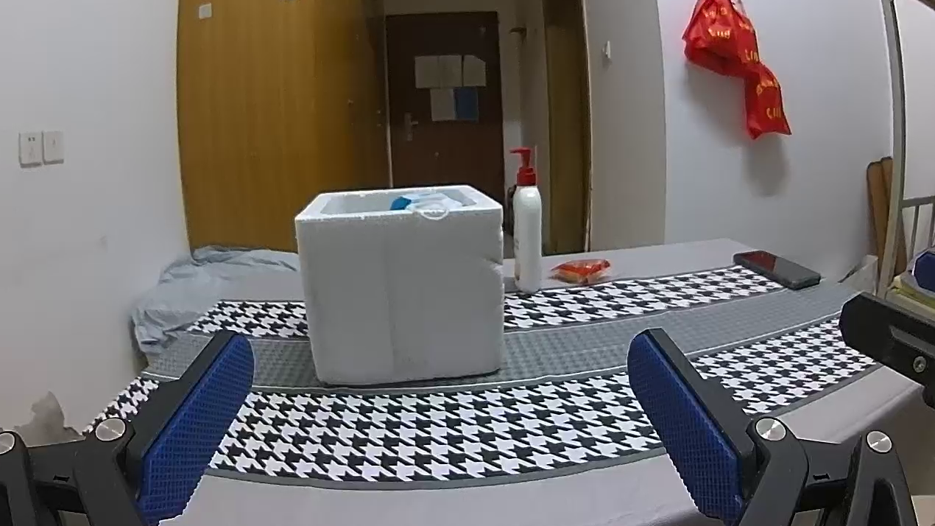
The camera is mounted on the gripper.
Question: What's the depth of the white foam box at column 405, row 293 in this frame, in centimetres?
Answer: Somewhere near 38.1 centimetres.

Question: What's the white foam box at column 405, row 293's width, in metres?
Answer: Somewhere near 0.173 metres.

